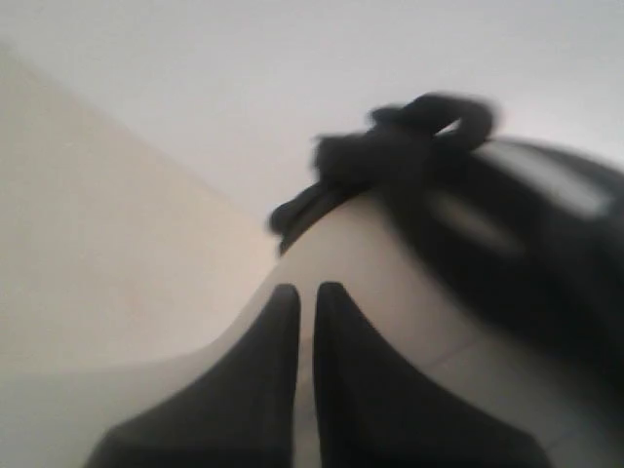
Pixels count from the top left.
Q1. Please tell me the depth of pixel (151,119) as seen from the camera.
A1. 0.631 m

Q2. Please tell me the depth of pixel (370,331) as seen from the camera.
A2. 0.090 m

Q3. Please tell me the depth of pixel (80,242) as seen from the camera.
A3. 0.474 m

Q4. Please tell me the depth of pixel (72,310) as seen from the camera.
A4. 0.418 m

Q5. Please tell me the depth of pixel (266,170) as seen from the camera.
A5. 0.780 m

Q6. Please tell me the depth of pixel (141,278) as seen from the camera.
A6. 0.537 m

